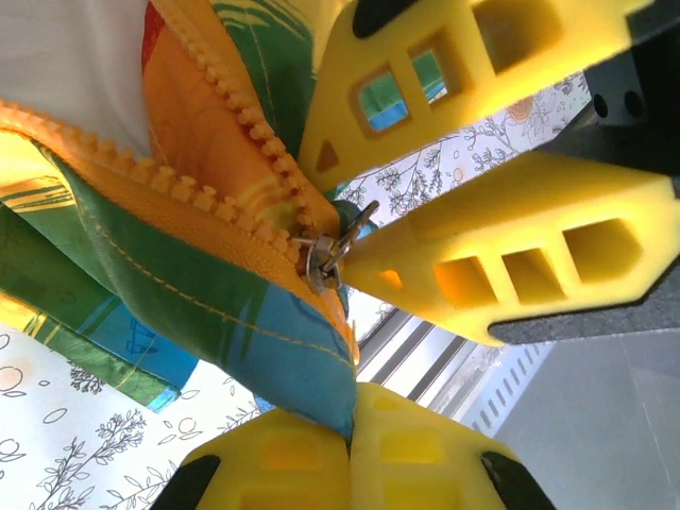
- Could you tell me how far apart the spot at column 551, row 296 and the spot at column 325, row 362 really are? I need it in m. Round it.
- about 0.04m
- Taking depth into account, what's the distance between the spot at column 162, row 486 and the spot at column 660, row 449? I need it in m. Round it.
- about 0.53m
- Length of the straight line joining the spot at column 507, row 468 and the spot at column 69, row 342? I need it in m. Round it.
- about 0.16m
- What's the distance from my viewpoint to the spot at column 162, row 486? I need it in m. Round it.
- about 0.18m
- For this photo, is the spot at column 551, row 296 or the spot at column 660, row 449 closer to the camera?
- the spot at column 551, row 296
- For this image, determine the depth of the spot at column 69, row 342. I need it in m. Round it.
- about 0.15m
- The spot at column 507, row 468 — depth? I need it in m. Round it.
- about 0.06m
